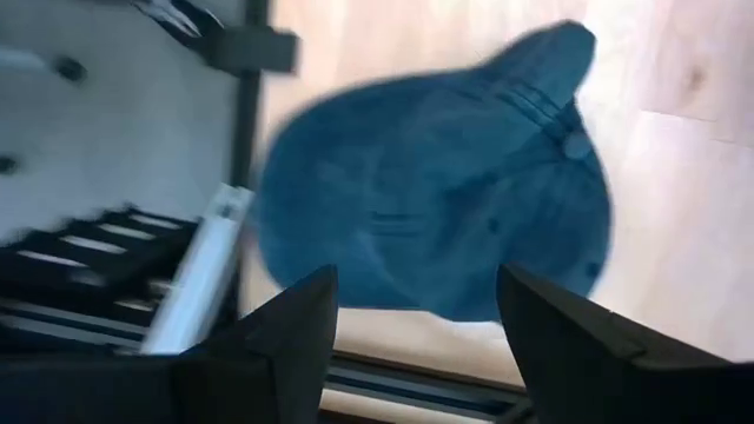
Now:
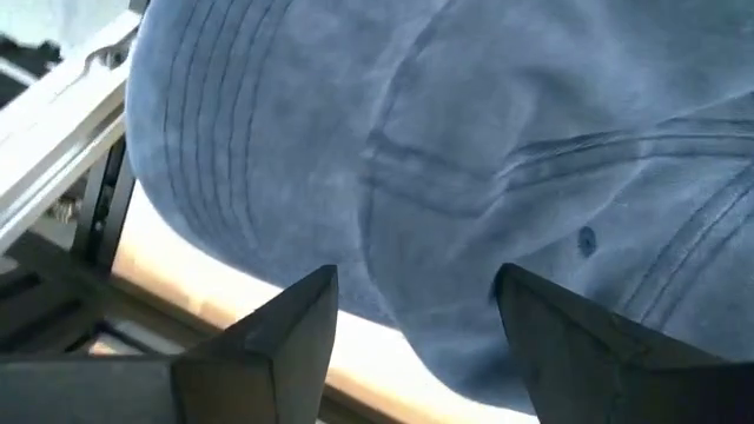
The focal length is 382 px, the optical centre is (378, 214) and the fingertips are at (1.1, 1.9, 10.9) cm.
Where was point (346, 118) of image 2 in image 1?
[356, 207]
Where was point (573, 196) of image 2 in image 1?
[476, 207]
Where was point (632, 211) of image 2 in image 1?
[514, 202]
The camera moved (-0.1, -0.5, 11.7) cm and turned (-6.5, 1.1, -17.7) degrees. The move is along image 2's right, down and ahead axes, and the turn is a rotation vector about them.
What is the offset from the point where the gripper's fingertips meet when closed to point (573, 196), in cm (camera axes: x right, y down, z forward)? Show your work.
Match in image 1: (476, 207)
Lens distortion: small
Corrected for the turn = (476, 207) rotated by (6.5, -1.1, 17.7) degrees = (473, 193)
Disparity in x = 473 − 573 = -100 px
Pixels from centre = 473 − 378 = 95 px
Depth = (focal length × move right − pixels from centre × move ahead) ÷ disparity = (382 × (-0.1) − 95 × 11.7) ÷ (-100) = (-38.2 − 1111.5) ÷ (-100) = -1149.7 ÷ (-100) = 11.5 cm
Right of the camera = (x − centre x) × depth ÷ focal length = (573 − 378) × 11.5 ÷ 382 = 5.9 cm
Down from the camera = (y − centre y) × depth ÷ focal length = (196 − 214) × 11.5 ÷ 382 = -0.5 cm
From the fingertips = (right, down, depth) − fingertips = (5.9, -0.5, 11.5) − (1.1, 1.9, 10.9) = (4.8, -2.4, 0.6) cm
Would the fingertips close on that exact spot? no
